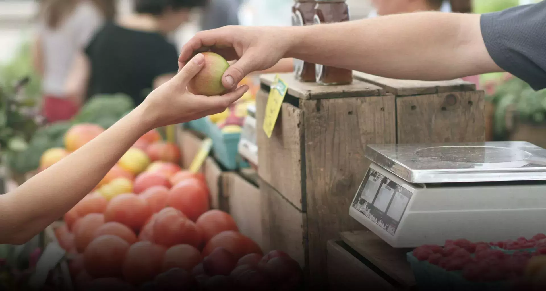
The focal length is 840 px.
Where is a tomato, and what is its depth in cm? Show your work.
Pixel: (232, 244)
Opposite edges: (207, 242), (259, 247)
Span in the image = √((259 − 207)² + (247 − 242)²) = 52 px
True span ≈ 8.6 cm
Depth = focal length × true span / span in the image = 840 × 8.6 / 52 = 138.9 cm
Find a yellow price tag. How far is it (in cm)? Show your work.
Pixel: (274, 104)
Opposite edges: (267, 136), (280, 78)
Span in the image = √((280 − 267)² + (136 − 78)²) = 59 px
True span ≈ 9.6 cm
Depth = focal length × true span / span in the image = 840 × 9.6 / 59 = 136.7 cm
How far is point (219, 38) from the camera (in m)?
1.231
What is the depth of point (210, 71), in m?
1.197
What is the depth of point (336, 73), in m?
1.322
